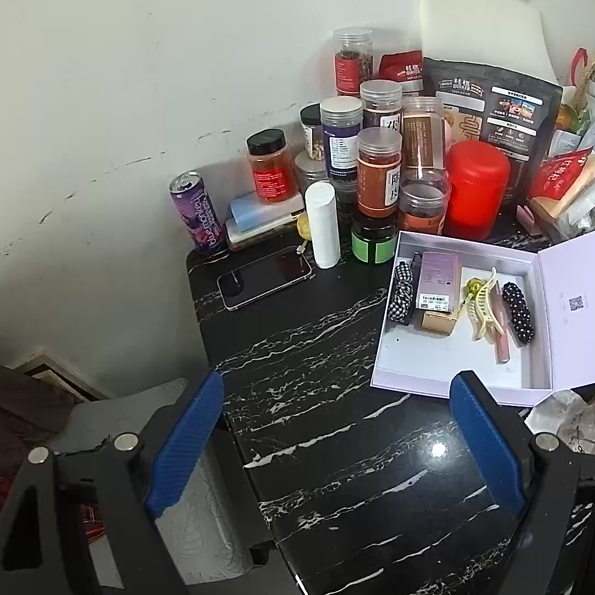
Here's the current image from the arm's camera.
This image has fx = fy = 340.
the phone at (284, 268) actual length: 14.5 cm
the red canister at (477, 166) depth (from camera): 43.3 cm
